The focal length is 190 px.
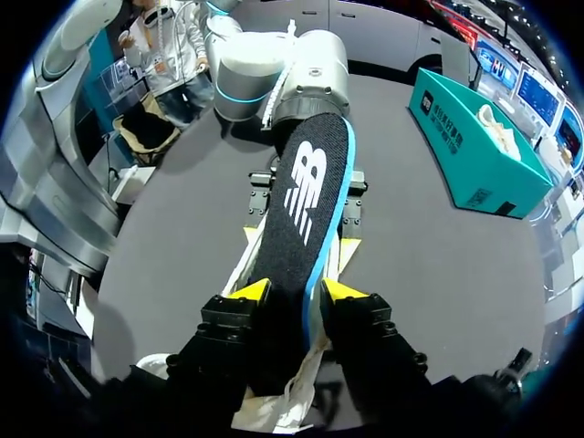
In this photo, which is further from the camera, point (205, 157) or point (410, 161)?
point (205, 157)

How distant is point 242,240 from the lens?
0.818ft

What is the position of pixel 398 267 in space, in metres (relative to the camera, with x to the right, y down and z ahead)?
(0.130, 0.074, 0.215)

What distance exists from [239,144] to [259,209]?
22.0 centimetres

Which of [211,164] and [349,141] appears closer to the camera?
[349,141]

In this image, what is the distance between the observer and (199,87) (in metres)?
0.919

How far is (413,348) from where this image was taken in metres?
0.154

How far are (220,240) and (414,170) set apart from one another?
0.349 metres

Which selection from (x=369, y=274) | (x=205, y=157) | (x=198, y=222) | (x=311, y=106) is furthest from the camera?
(x=205, y=157)

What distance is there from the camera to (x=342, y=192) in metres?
0.092

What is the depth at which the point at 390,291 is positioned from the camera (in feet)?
0.654

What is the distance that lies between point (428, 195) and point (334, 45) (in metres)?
0.298

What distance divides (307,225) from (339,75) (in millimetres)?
227

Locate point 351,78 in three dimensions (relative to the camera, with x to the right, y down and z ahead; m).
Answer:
(0.211, -0.500, 0.589)

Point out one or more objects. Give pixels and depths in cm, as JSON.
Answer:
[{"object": "insole", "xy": [307, 192], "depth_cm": 10.9}]

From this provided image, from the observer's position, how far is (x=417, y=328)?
16.7 centimetres

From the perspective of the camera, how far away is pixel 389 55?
4.994 ft

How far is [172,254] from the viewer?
0.789 ft
